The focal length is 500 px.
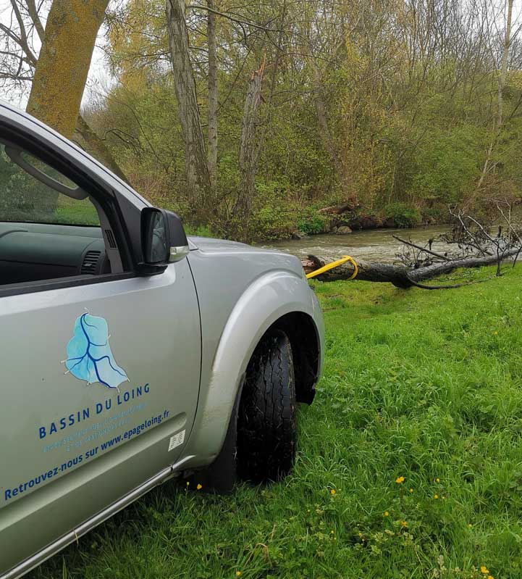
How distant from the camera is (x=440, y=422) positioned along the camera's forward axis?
3.06 m

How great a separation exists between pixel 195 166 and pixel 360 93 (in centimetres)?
1301

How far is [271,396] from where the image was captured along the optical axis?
8.11ft

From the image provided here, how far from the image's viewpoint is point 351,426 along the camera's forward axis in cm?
319

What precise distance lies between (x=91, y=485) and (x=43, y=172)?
1178 mm

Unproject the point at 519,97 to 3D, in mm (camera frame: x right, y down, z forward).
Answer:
(13658, -10138, 26656)

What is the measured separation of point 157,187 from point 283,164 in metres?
8.13

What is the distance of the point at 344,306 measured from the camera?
28.8ft

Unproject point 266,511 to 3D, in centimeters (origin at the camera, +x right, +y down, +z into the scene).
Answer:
(2, 107, 242)

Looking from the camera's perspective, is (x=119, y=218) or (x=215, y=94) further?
(x=215, y=94)

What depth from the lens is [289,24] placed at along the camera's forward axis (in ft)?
41.8

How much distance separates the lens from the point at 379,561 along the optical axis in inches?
81.3

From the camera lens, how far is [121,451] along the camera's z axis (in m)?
1.71

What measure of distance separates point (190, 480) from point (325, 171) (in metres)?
21.7

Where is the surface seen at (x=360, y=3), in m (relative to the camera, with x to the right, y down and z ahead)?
(4.09, -11.71, 20.66)

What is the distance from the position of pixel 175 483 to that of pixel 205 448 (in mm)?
578

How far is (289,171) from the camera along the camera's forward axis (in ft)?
68.0

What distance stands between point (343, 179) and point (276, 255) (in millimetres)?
21178

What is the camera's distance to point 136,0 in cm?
1195

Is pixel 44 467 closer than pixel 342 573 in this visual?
Yes

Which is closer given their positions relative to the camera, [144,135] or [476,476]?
[476,476]

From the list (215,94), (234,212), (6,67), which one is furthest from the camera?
(215,94)

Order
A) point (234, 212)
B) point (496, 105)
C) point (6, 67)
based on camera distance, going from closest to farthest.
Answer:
point (6, 67), point (234, 212), point (496, 105)
